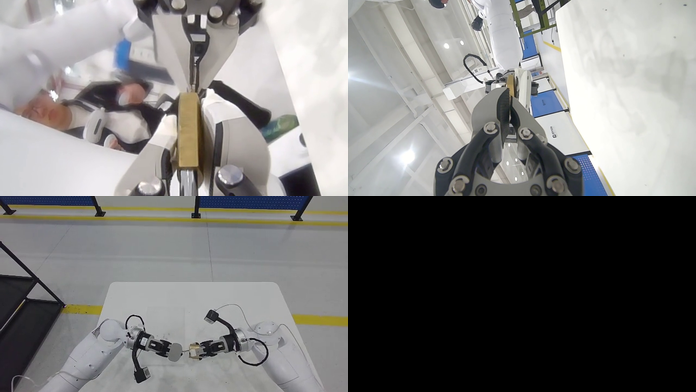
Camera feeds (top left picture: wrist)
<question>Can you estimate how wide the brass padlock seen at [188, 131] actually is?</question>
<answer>Roughly 1 cm.</answer>
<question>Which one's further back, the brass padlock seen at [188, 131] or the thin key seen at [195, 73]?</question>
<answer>The thin key is deeper.</answer>
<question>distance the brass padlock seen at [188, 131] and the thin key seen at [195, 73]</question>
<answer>approx 5 cm</answer>
